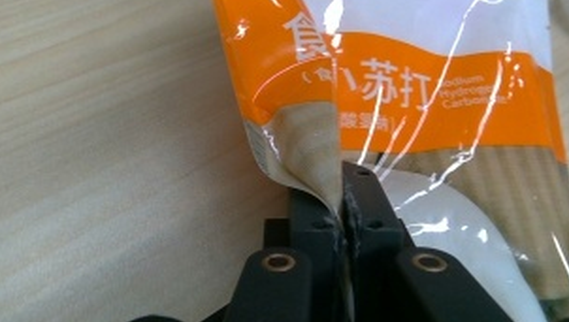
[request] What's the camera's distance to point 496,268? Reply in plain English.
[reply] It's about 86 millimeters away.
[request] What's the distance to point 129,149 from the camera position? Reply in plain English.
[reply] It's roughly 126 millimeters from the lens.
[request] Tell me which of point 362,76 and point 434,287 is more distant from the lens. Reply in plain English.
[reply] Point 362,76 is further.
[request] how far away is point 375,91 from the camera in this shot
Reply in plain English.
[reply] Estimated at 108 millimeters.
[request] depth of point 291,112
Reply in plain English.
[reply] Maybe 87 millimeters.
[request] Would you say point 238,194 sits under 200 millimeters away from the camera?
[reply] Yes.
